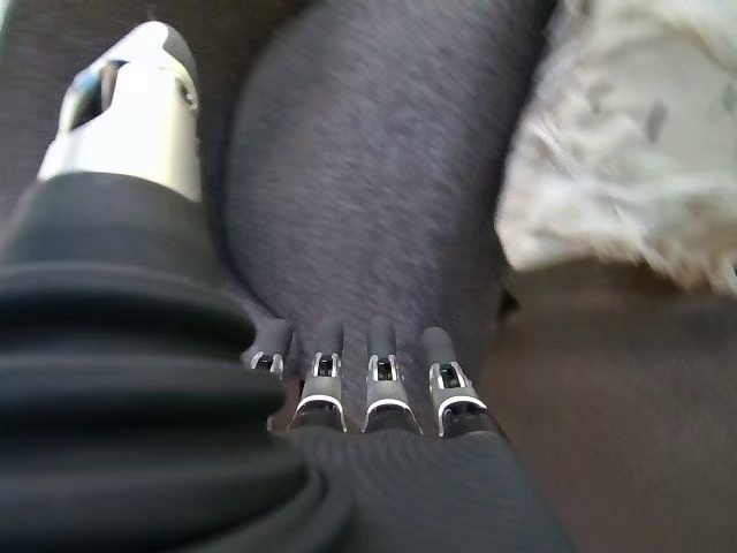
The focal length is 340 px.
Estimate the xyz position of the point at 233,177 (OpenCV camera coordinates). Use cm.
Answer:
(-18.6, -18.4, 60.4)

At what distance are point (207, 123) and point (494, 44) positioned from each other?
0.50 metres

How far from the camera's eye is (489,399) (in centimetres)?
61.7

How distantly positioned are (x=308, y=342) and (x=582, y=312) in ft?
1.34

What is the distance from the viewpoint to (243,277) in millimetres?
560

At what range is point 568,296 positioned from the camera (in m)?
0.52

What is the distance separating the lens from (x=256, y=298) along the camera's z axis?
0.52 m

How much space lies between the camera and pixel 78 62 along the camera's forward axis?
0.50 metres

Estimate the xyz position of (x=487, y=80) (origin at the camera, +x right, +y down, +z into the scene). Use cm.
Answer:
(10.8, -14.7, 24.6)

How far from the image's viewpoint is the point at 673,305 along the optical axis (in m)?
0.42

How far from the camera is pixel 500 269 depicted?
0.30 meters

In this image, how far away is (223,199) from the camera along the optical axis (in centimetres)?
63.7

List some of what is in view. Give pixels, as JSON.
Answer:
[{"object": "cushion", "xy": [635, 151]}]

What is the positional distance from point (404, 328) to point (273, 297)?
0.23 metres

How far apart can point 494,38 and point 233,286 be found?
0.45 meters
